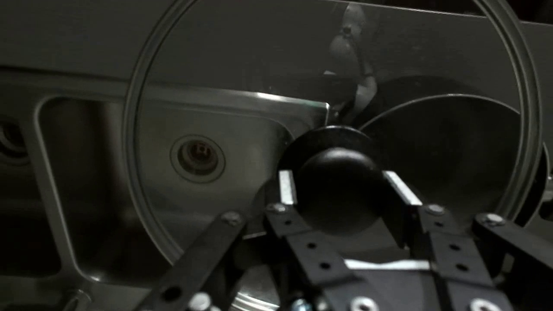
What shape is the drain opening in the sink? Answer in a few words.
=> Round
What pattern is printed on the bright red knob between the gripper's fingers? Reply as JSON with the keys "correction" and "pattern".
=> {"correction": "The knob is black, not bright red.", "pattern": "none visible"}
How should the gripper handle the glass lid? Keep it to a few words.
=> Grip its black knob gently
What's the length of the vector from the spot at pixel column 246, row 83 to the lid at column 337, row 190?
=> 276 millimetres
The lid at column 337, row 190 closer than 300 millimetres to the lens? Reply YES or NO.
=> YES
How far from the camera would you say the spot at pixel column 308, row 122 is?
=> 419 millimetres
